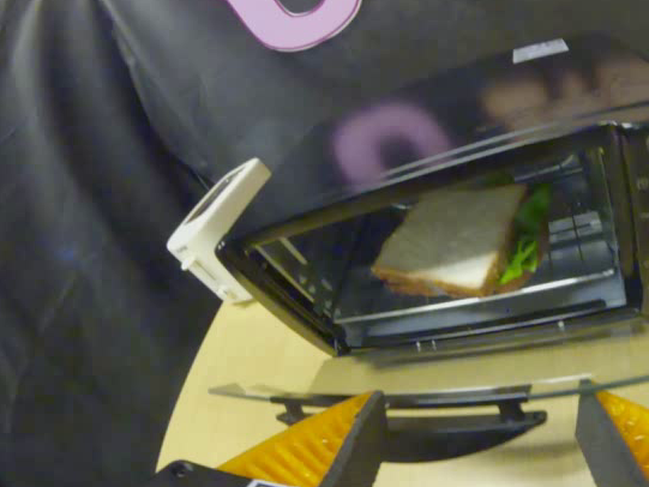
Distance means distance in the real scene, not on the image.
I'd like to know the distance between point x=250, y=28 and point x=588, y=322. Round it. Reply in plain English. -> 82cm or so.
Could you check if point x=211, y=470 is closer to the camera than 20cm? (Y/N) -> Y
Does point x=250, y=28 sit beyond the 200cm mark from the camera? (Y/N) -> N
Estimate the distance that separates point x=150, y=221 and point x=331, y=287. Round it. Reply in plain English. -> Roughly 74cm.
